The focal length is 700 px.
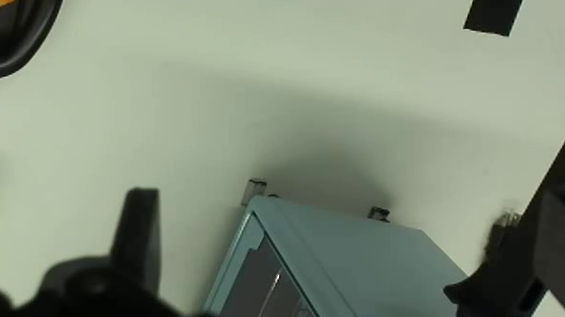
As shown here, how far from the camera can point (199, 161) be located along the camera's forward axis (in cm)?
59.2

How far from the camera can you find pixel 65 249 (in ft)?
1.908

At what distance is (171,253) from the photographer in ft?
2.046

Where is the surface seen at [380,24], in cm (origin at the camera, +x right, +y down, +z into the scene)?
(8.1, -11.4, 59.8)

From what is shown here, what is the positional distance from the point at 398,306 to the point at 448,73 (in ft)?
0.775

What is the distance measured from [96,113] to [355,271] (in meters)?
0.233

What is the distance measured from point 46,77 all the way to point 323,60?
22.8 cm

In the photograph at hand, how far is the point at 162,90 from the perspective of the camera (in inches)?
21.65

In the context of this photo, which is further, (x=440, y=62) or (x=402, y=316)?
(x=440, y=62)

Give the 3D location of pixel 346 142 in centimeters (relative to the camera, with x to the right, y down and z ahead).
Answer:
(5.6, -1.5, 64.0)

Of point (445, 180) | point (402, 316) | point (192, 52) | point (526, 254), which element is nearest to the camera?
point (526, 254)

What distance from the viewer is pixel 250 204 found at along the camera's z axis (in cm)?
59.6

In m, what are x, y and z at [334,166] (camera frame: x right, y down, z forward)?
(0.046, 0.007, 0.647)

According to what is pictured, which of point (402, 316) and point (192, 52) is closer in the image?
point (402, 316)

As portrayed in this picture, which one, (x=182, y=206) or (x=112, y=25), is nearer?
(x=112, y=25)

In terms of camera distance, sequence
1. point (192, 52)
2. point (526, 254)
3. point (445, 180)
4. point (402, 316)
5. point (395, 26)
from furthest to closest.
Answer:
point (445, 180) → point (395, 26) → point (192, 52) → point (402, 316) → point (526, 254)

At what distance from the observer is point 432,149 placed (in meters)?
0.679

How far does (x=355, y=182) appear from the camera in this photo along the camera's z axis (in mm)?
664

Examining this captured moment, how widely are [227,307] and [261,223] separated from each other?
80 millimetres

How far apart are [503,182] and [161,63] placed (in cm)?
38.2

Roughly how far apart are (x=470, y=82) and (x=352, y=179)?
0.140 meters

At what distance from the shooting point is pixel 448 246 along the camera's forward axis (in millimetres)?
748

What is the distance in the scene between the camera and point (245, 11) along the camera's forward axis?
21.54 inches
